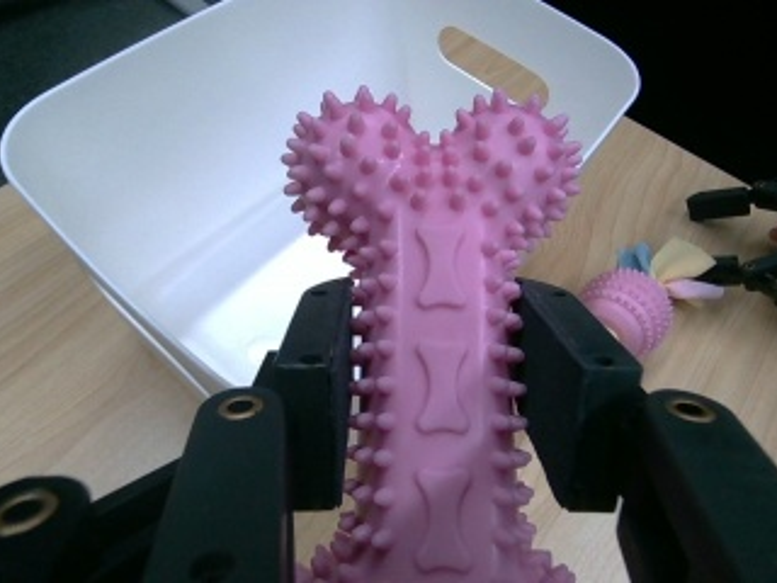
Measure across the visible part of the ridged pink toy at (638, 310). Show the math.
True size ≈ 5.0 cm
Edges: (603, 275), (664, 337)
Size in the image = √((664 − 603)² + (337 − 275)²) = 87 px
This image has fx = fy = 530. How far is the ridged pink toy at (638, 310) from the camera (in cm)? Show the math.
Depth = focal length × true size / size in the image = 530 × 5.0 / 87 = 30.5 cm
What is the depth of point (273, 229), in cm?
35.9
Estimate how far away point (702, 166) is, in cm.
45.0
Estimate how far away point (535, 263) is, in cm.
38.0
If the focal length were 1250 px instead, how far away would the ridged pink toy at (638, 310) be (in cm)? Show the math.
Depth = focal length × true size / size in the image = 1250 × 5.0 / 87 = 71.8 cm
